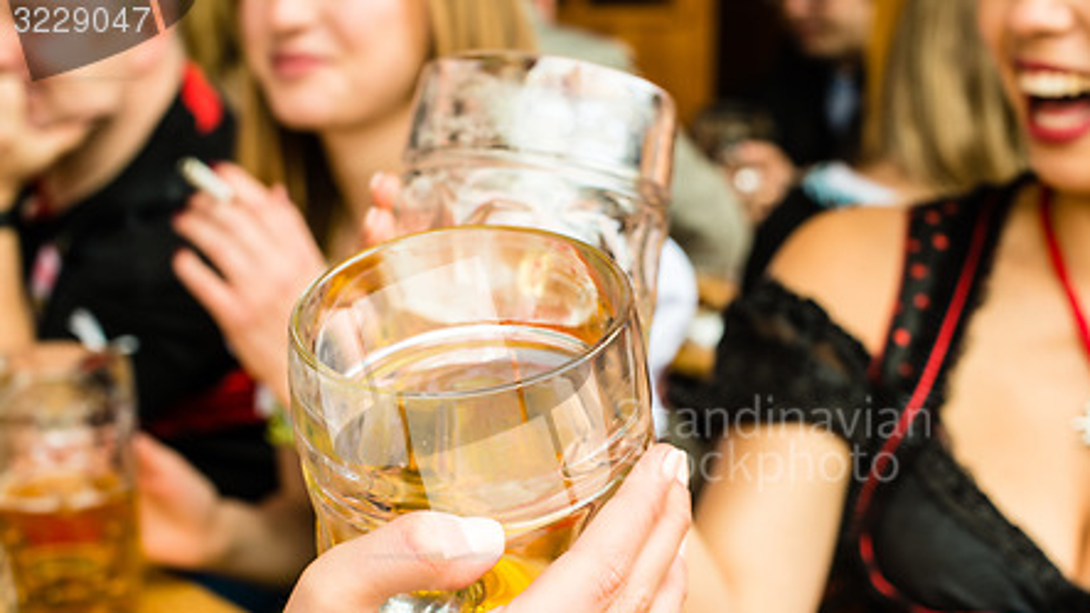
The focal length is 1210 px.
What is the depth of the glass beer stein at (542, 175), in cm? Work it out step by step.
Endpoints: (404, 155), (667, 213)
Physical size ≈ 14.9 cm
Apparent size = √((667 − 404)² + (213 − 155)²) = 269 px
Depth = focal length × physical size / apparent size = 1210 × 14.9 / 269 = 67.0 cm
